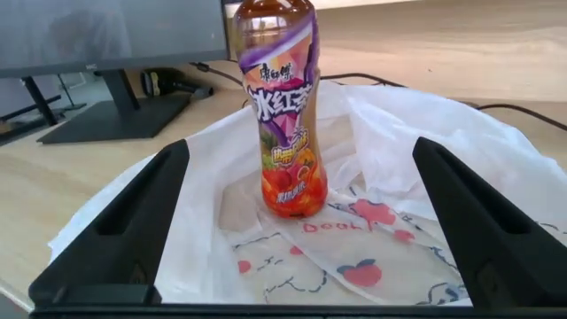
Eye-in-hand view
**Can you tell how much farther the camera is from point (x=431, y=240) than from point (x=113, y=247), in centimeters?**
15.7

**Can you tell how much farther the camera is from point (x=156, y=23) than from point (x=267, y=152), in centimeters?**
21.5

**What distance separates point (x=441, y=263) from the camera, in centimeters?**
20.7

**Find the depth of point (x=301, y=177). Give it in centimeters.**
24.6

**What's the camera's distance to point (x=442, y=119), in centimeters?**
25.1

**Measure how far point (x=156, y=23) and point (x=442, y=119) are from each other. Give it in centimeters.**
43.6

